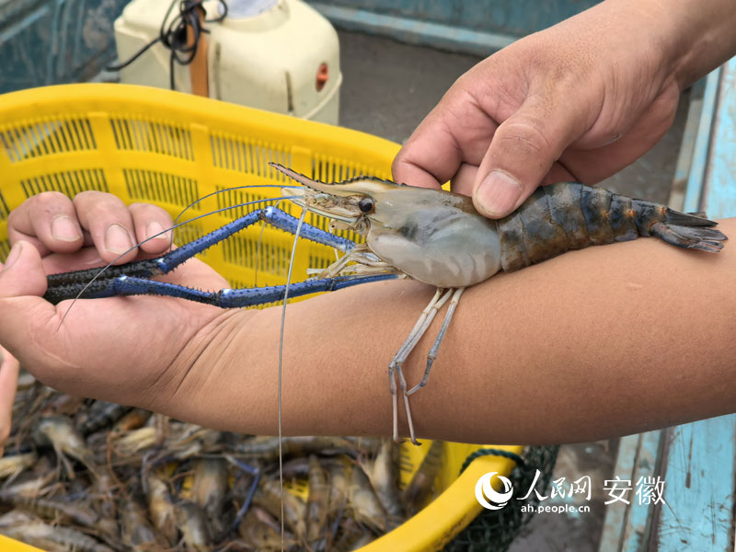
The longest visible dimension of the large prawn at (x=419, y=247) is thirty-two centimetres.
